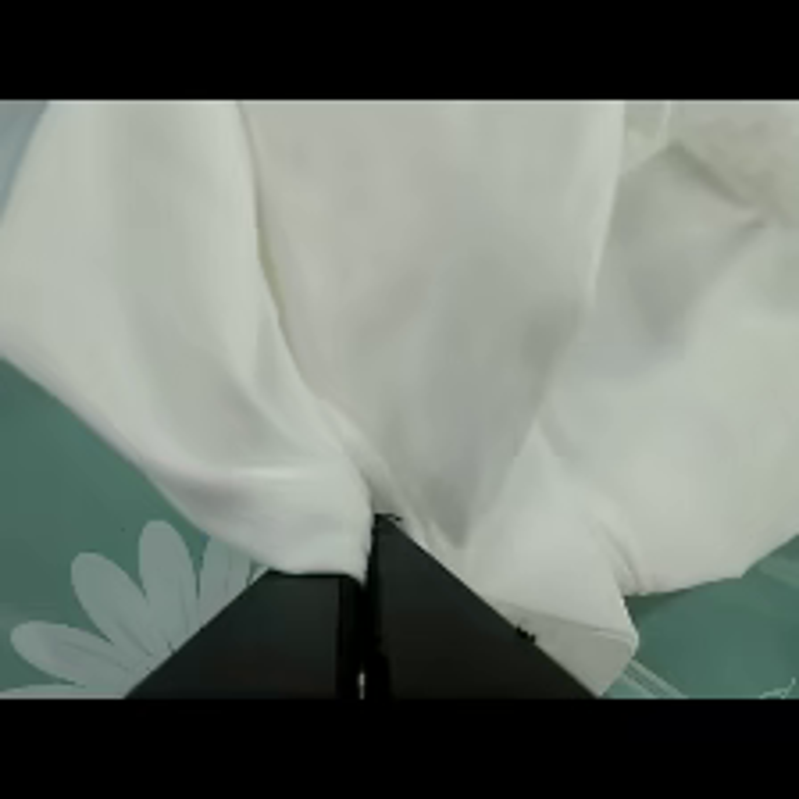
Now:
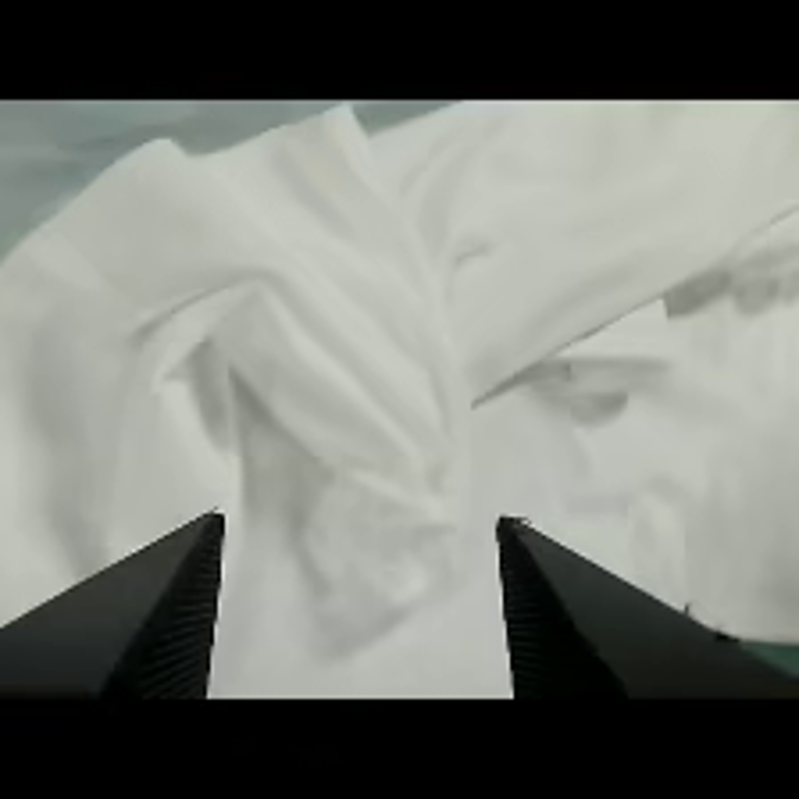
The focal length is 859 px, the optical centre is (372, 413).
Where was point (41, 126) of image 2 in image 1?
out of view
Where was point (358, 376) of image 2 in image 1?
out of view
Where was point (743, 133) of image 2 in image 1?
out of view
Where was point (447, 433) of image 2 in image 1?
out of view
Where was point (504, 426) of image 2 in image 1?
out of view
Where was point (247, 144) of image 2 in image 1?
out of view
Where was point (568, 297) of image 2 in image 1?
out of view
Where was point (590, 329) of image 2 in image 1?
out of view
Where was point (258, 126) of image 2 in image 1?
out of view
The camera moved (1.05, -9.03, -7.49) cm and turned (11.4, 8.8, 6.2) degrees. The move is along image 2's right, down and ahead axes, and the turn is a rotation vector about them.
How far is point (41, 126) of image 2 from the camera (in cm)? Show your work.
Same point in image 1: out of view, so can't triangulate
Estimated depth ≈ 25.9 cm
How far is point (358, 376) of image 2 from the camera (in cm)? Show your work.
Same point in image 1: out of view, so can't triangulate
Estimated depth ≈ 33.0 cm
